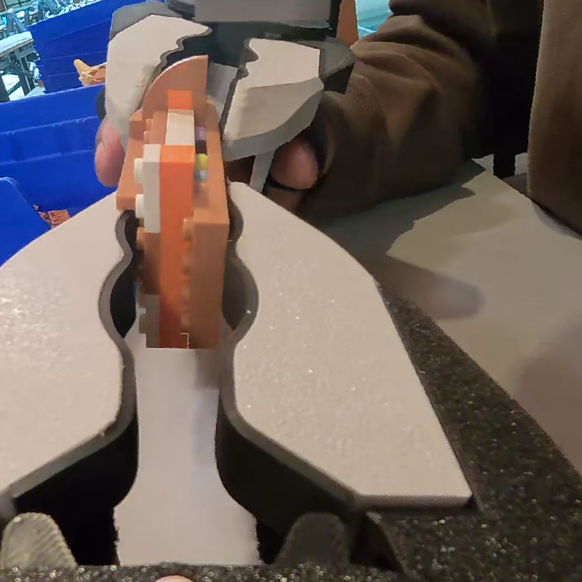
From where the picture was taken, pixel [438, 155] is about 14.9 inches away.
Relative to the camera, pixel [343, 66] sits at a depth of 7.7 inches.
The camera sees pixel [192, 60] at a depth of 5.0 inches.
Of pixel [249, 254] and pixel [22, 338], the one farther from the camera is pixel [249, 254].
The straight-line distance between pixel [343, 66] and pixel [438, 155] is 7.8 inches.
